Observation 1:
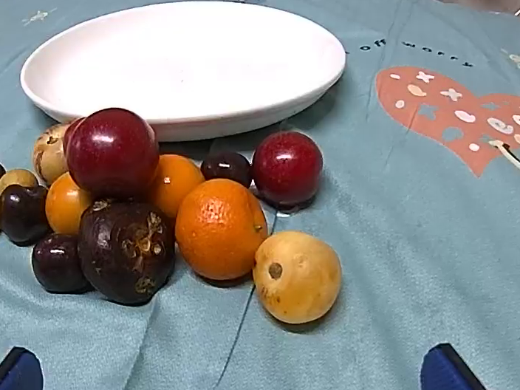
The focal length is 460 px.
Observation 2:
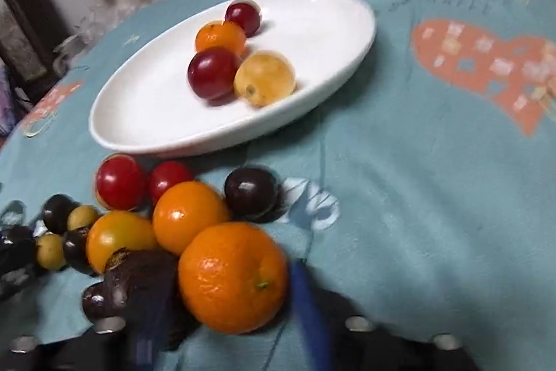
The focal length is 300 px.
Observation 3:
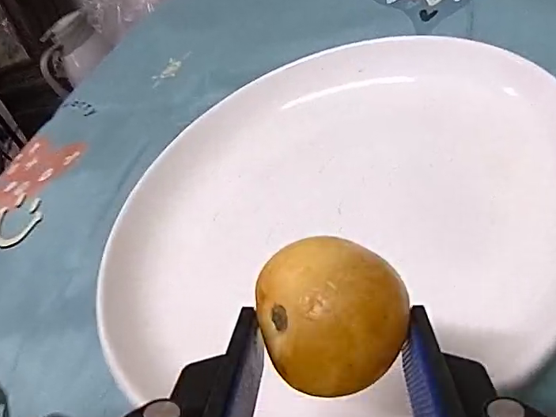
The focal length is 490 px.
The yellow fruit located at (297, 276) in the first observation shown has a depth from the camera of 7 inches.
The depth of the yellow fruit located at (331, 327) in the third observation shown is 4 inches.
